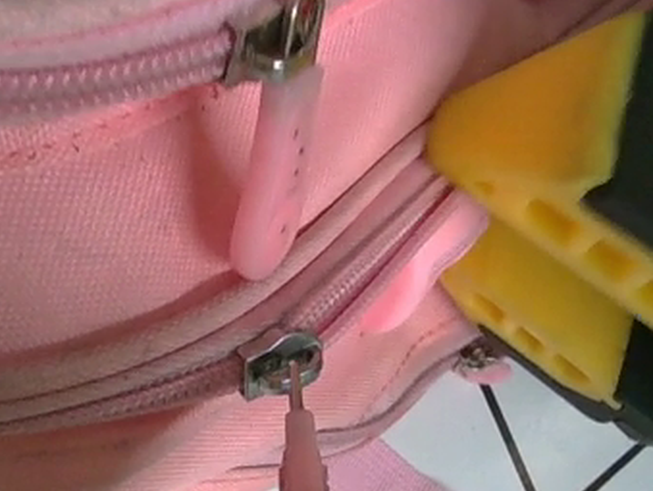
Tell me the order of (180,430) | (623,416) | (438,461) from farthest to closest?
(438,461) > (623,416) > (180,430)

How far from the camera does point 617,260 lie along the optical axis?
0.431 feet

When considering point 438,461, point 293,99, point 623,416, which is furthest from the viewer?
point 438,461

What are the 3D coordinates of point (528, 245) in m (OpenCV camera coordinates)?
(0.046, 0.000, 0.175)

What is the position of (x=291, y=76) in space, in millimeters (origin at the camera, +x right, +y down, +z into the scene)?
(-5, -22, 102)

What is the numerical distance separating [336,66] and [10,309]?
6.3cm

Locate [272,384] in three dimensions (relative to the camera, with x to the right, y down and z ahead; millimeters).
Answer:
(-9, 23, 127)

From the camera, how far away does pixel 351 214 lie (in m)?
0.138

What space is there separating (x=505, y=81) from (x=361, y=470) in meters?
0.123

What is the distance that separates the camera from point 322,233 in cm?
13.4

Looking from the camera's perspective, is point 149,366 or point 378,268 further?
point 378,268

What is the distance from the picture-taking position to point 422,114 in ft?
0.482

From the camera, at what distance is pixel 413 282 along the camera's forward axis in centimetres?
15.2

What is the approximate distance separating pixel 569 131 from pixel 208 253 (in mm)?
61

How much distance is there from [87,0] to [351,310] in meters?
0.074

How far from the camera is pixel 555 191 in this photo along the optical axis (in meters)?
0.124

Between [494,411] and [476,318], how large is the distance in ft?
0.231

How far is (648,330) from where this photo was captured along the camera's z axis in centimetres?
17.1

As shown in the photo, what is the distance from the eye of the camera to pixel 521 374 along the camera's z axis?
0.253m

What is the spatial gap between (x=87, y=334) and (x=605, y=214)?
0.268 feet

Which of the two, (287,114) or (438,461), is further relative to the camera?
(438,461)

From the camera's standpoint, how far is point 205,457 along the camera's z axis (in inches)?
5.13

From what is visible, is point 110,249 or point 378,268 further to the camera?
point 378,268
